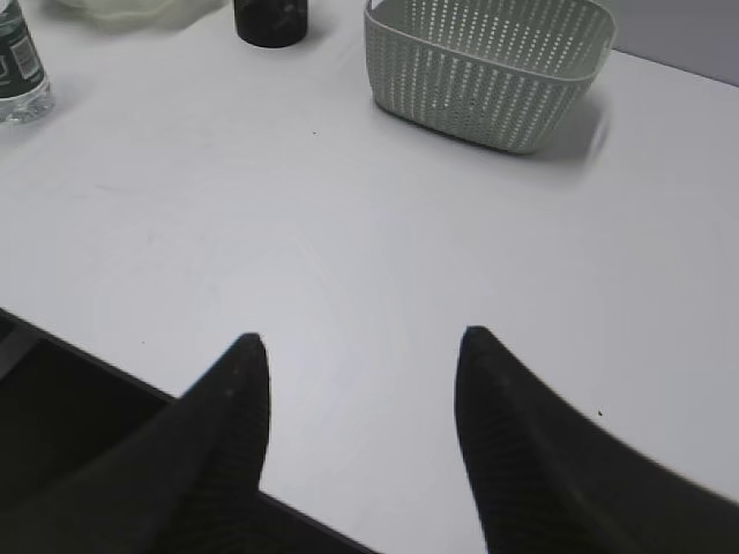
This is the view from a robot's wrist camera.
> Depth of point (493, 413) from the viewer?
9.6 cm
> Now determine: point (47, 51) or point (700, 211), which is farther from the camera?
Point (47, 51)
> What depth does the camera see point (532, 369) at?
37.9 cm
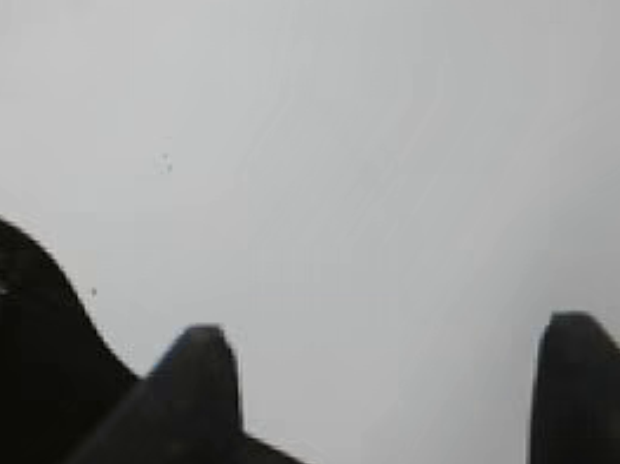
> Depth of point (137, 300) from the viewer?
36.7 cm
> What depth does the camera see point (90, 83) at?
36.5 cm
